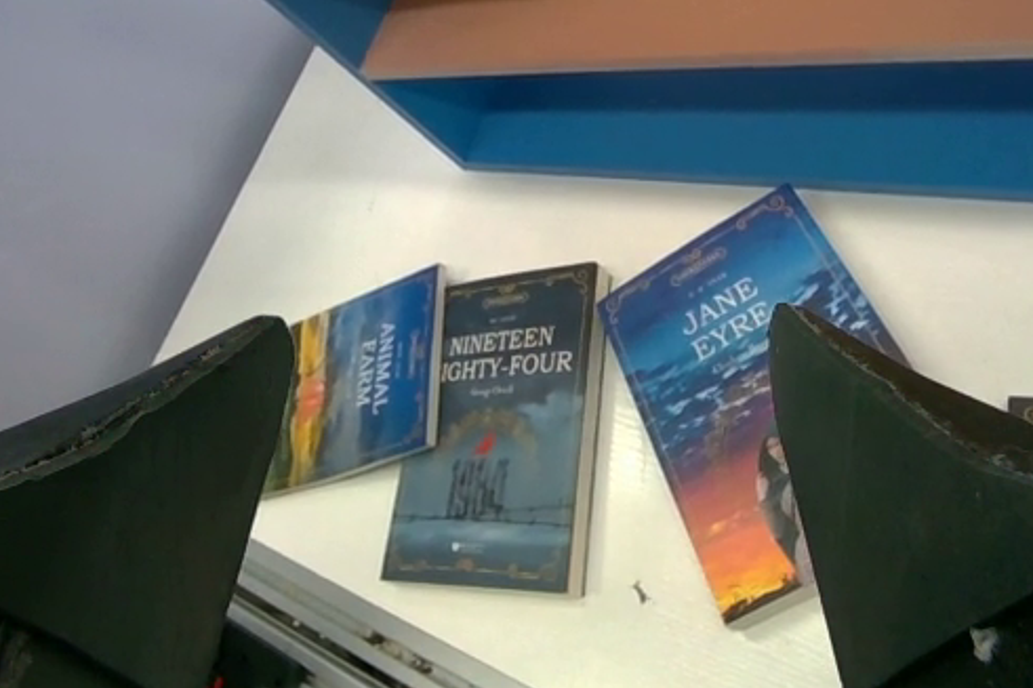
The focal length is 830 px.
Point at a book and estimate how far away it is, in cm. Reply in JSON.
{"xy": [493, 503], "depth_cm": 51.5}
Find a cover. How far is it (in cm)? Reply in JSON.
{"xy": [362, 407], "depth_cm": 60.7}
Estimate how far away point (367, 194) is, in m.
0.748
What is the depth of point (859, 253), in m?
0.493
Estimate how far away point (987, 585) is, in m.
0.074
